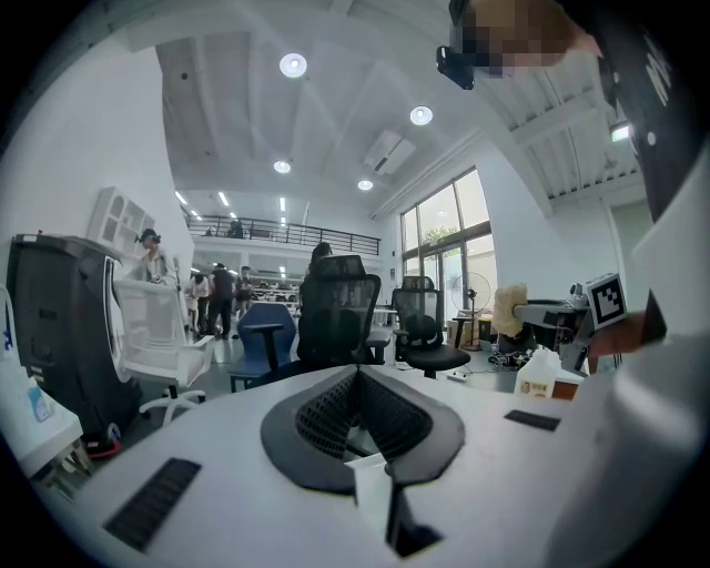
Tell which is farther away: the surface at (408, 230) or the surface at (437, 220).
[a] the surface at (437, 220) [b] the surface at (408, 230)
b
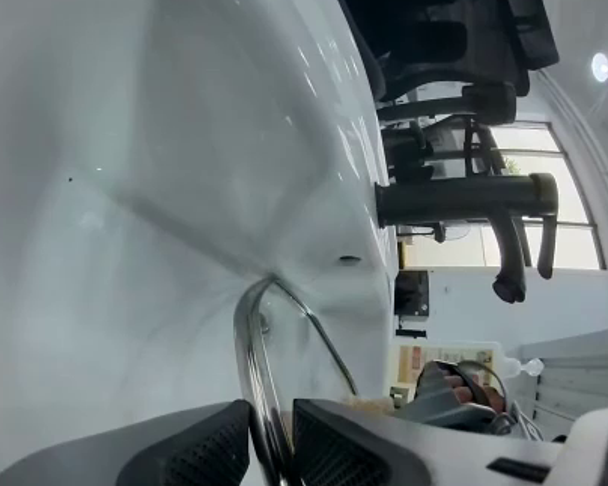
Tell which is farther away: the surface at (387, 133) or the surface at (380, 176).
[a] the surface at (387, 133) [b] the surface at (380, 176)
a
